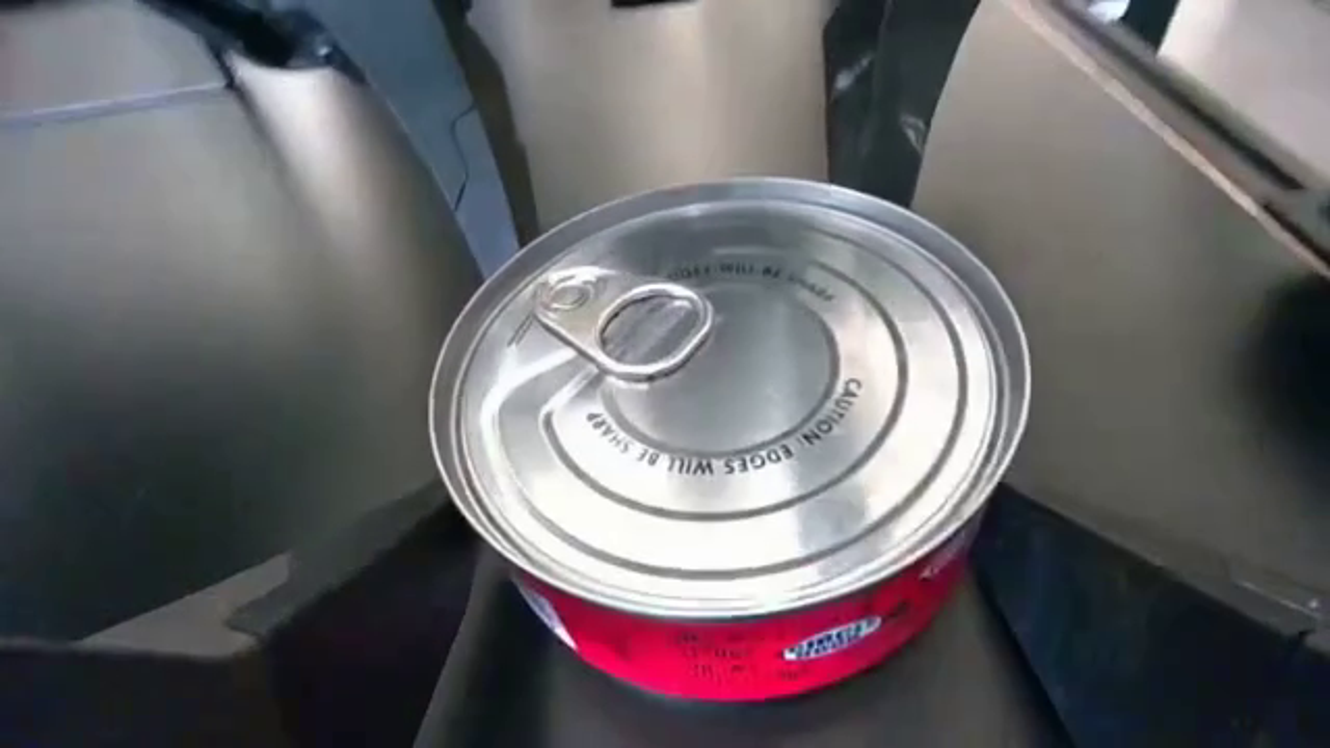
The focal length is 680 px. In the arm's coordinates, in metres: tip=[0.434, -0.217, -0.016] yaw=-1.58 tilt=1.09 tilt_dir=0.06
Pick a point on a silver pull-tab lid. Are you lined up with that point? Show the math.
Silver pull-tab lid: pixel (584, 294)
Spot straight below the gripper: (732, 497)
Offset right in the picture ~ -0.017 m
Offset up in the picture ~ 0.014 m
Picture right, in the arm's axes = (cos(yaw), sin(yaw)) = (cos(-1.58), sin(-1.58)) = (-0.009, -1.000)
Picture up, in the arm's axes = (-sin(yaw), cos(yaw)) = (1.000, -0.009)
Move = offset right * picture right + offset up * picture up = -0.017 * (-0.009, -1.000) + 0.014 * (1.000, -0.009) = (0.014, 0.017) m
Target = tip + move = (0.434, -0.217) + (0.014, 0.017) = (0.448, -0.200) m
Distance to move = sqrt(0.014**2 + 0.017**2) = 0.022 m
Lined up (within 0.02 m)? 0.022 >= 0.02, so no
